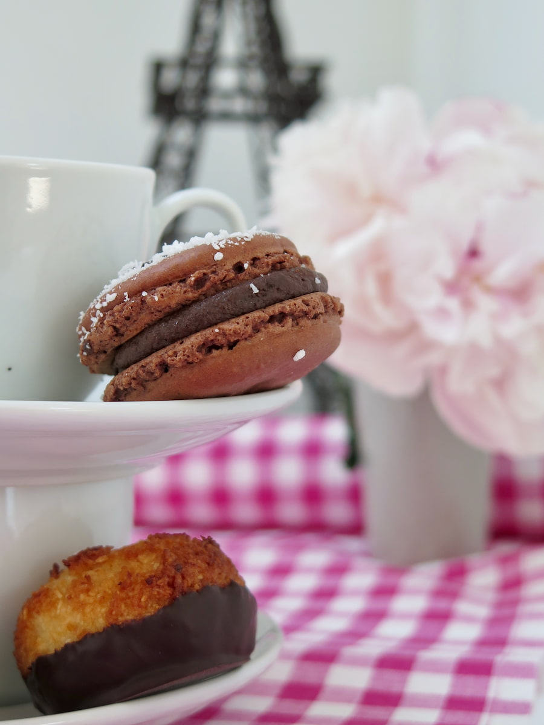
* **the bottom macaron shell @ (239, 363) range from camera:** 8.5 inches
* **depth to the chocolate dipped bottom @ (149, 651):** 8.8 inches
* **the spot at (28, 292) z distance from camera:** 9.5 inches
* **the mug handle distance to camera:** 11.3 inches
